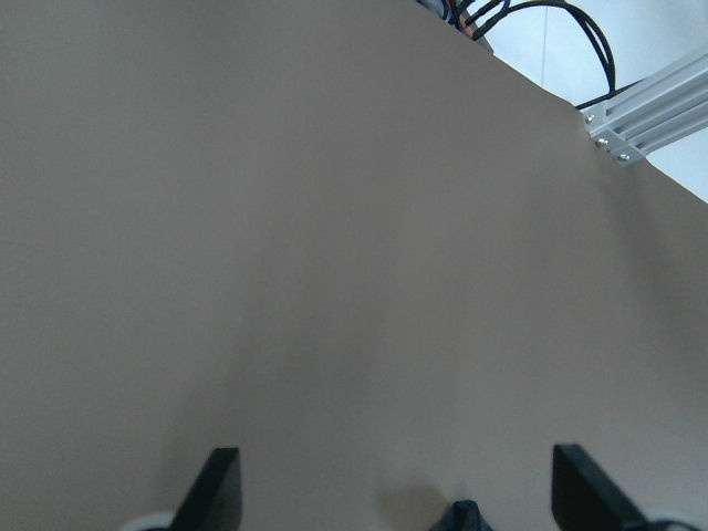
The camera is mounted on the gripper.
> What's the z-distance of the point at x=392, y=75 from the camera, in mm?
386
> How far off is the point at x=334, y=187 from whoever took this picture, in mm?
332
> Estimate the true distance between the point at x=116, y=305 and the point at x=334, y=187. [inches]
5.9
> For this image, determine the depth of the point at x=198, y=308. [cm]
26.3
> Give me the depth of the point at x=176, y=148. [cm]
28.4
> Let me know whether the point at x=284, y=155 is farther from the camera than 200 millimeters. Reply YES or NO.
YES
